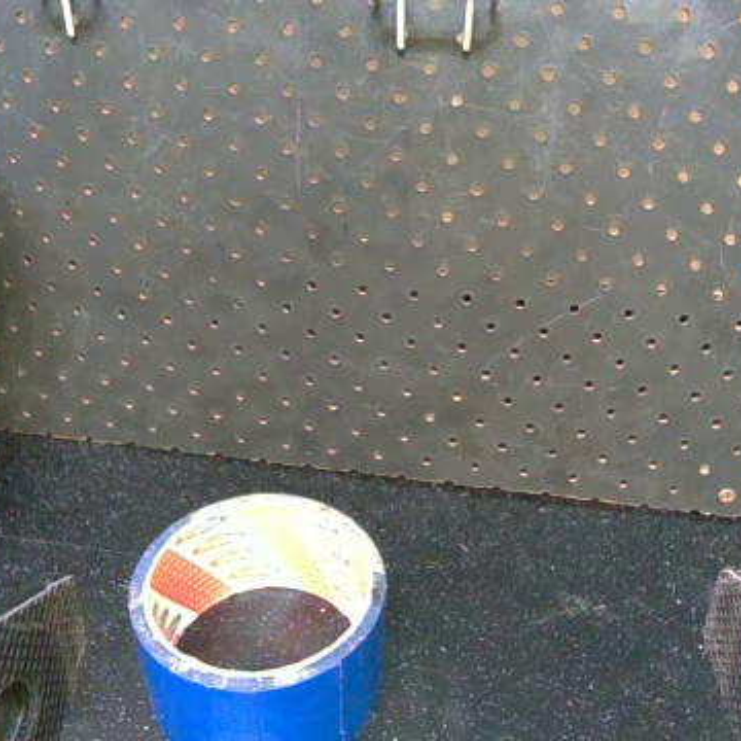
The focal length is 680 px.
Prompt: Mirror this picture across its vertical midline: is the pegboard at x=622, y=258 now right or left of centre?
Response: left

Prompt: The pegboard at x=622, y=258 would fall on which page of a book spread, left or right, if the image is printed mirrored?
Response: left

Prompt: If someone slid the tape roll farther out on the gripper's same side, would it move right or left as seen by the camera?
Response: left

